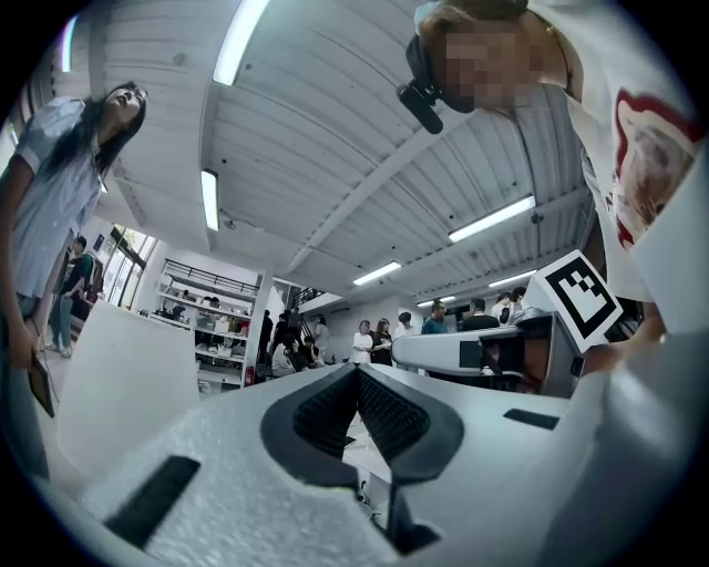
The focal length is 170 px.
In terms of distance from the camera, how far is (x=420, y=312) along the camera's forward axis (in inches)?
223.62

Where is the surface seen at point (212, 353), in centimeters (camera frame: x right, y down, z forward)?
(-273.6, 137.1, 246.6)

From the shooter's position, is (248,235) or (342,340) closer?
(248,235)

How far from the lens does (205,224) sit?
8.195 feet

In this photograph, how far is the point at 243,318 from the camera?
3098 mm

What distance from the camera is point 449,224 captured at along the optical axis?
257.9 centimetres

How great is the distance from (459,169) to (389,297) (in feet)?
14.281

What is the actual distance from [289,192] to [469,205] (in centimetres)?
270.8

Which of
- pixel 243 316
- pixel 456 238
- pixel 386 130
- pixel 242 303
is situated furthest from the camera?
pixel 242 303

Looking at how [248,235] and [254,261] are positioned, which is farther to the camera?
[254,261]

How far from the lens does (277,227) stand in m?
2.893

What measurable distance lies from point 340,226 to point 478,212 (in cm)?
232.7

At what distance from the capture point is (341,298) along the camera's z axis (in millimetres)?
5504

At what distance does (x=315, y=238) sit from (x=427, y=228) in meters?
2.013

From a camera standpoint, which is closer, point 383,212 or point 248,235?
point 383,212

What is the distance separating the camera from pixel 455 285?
470.4 cm

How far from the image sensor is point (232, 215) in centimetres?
251.0

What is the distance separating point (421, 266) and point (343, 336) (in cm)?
380.5

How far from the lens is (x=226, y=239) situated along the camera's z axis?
318.8cm

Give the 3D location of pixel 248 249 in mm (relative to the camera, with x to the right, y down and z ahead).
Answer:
(-2567, -783, 3584)

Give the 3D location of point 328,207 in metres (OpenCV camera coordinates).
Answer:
(-0.423, -1.165, 2.458)

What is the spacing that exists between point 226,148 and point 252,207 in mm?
1065

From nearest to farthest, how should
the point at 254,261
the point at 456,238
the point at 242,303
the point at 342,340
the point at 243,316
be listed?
the point at 456,238 < the point at 243,316 < the point at 254,261 < the point at 242,303 < the point at 342,340
